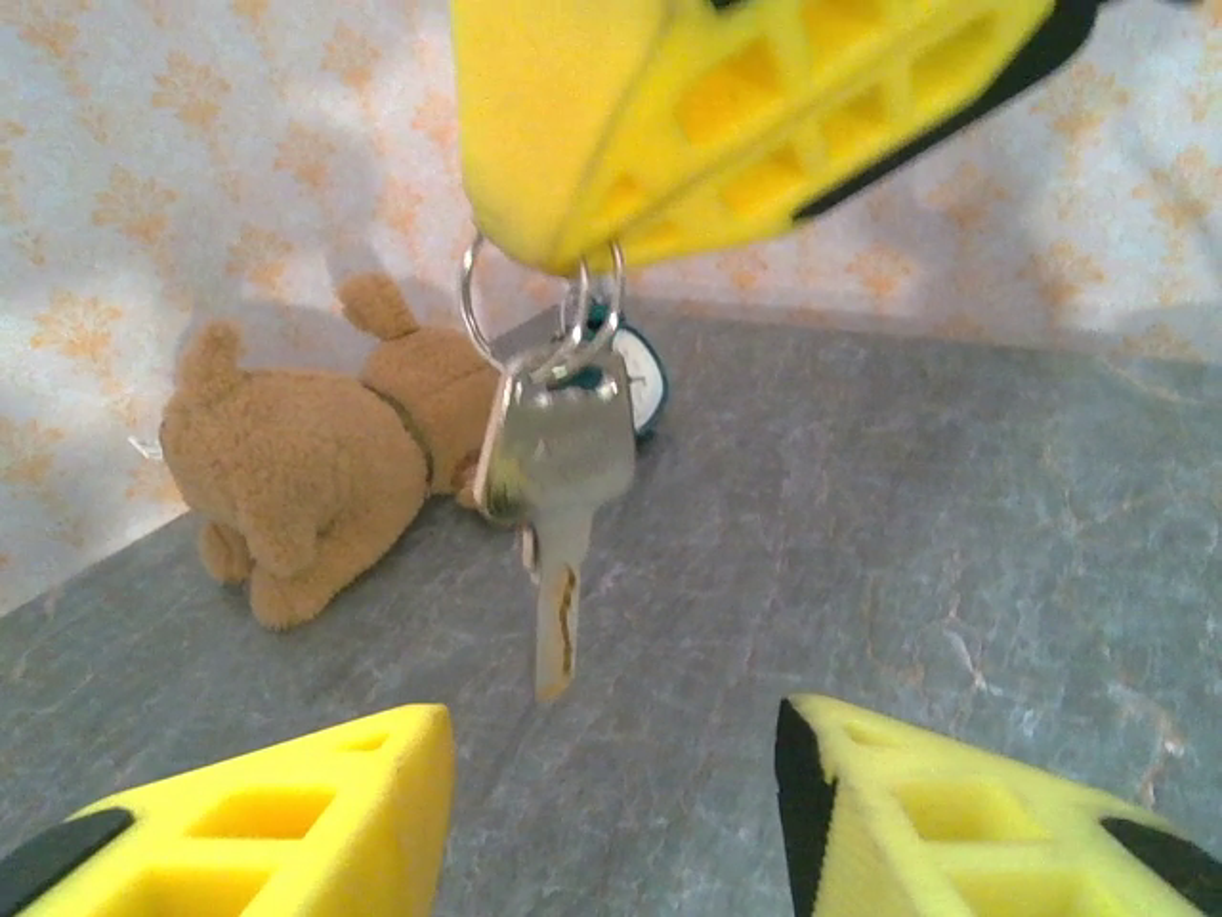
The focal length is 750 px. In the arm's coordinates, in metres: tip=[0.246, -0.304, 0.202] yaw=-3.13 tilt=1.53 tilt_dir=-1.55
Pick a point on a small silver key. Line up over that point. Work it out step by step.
Small silver key: at (558, 457)
Spot straight below the gripper: below the picture
Error right in the picture ≈ -0.001 m
Error up in the picture ≈ 0.018 m
Picture right, in the arm's axes = (cos(yaw), sin(yaw)) = (cos(-3.13), sin(-3.13)) = (-1.000, -0.012)
Picture up, in the arm's axes = (-sin(yaw), cos(yaw)) = (0.012, -1.000)
Move = error right × picture right + error up × picture up = -0.001 × (-1.000, -0.012) + 0.018 × (0.012, -1.000) = (0.001, -0.018) m
Target = tip + move = (0.246, -0.304) + (0.001, -0.018) = (0.247, -0.322) m
Length of the move = √(0.001² + (-0.018)²) = 0.018 m
Already lined up (within 0.02 m)? 0.018 < 0.02, so yes
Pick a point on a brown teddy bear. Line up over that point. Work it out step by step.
Brown teddy bear: at (308, 469)
Spot straight below the gripper: below the picture
Error right in the picture ≈ -0.186 m
Error up in the picture ≈ 0.292 m
Picture right, in the arm's axes = (cos(yaw), sin(yaw)) = (cos(-3.13), sin(-3.13)) = (-1.000, -0.012)
Picture up, in the arm's axes = (-sin(yaw), cos(yaw)) = (0.012, -1.000)
Move = error right × picture right + error up × picture up = -0.186 × (-1.000, -0.012) + 0.292 × (0.012, -1.000) = (0.190, -0.290) m
Target = tip + move = (0.246, -0.304) + (0.190, -0.290) = (0.436, -0.594) m
Length of the move = √(0.190² + (-0.290)²) = 0.347 m
Already lined up (within 0.02 m)? 0.347 ≥ 0.02, so no
